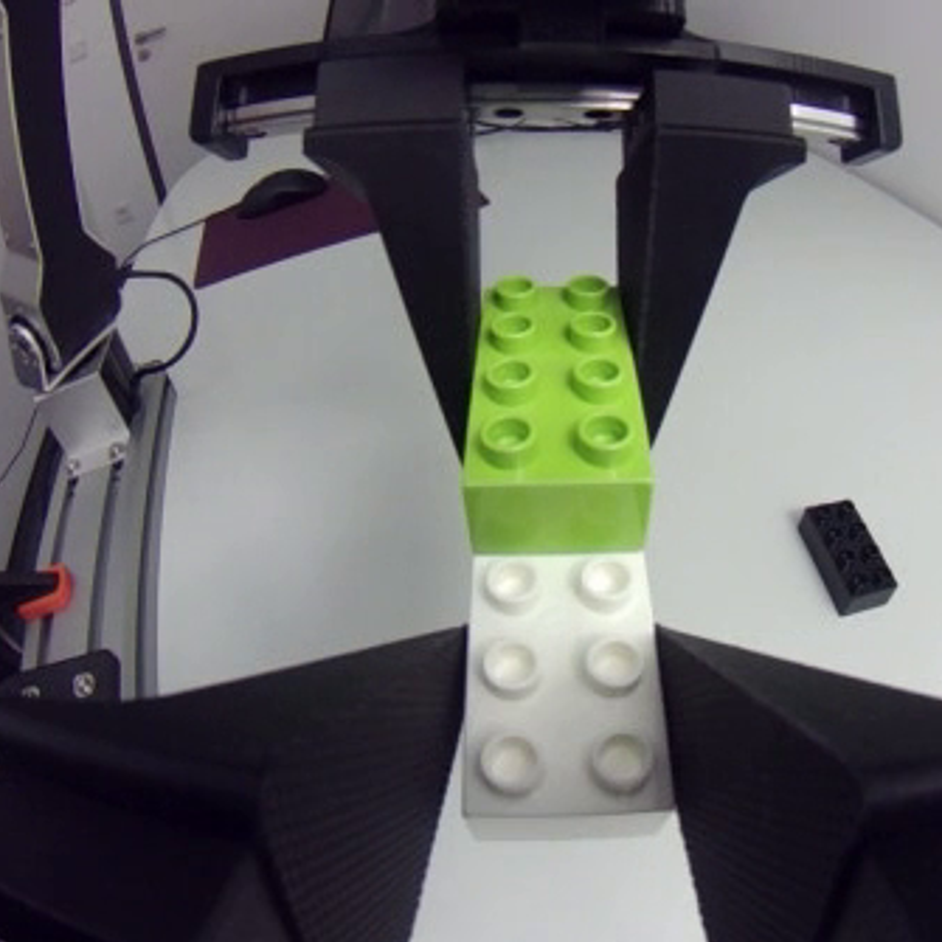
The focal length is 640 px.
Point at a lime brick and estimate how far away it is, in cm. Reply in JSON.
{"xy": [558, 482], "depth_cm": 10.4}
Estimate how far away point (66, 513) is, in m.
0.322
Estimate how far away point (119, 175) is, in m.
2.062
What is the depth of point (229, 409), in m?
0.445
